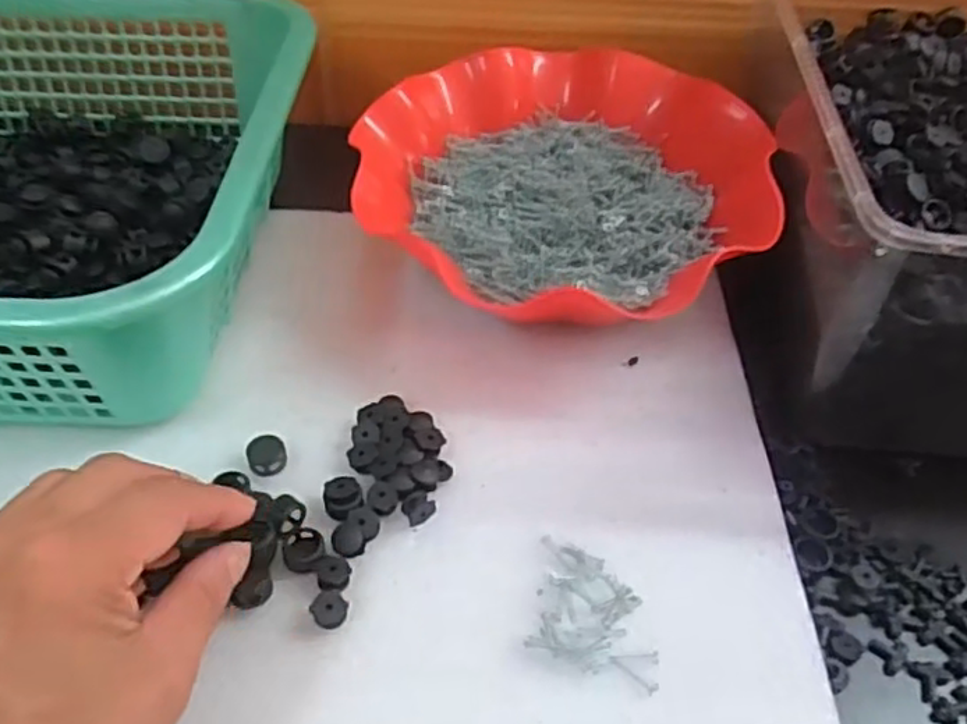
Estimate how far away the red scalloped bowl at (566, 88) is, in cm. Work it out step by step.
Edges: (351, 187), (783, 198)
True size ~ 24.4 cm
Size in the image = sqrt((783 - 351)**2 + (198 - 187)**2) = 432 px
Focal length ~ 840 px
Depth = focal length * true size / size in the image = 840 * 24.4 / 432 = 47.4 cm
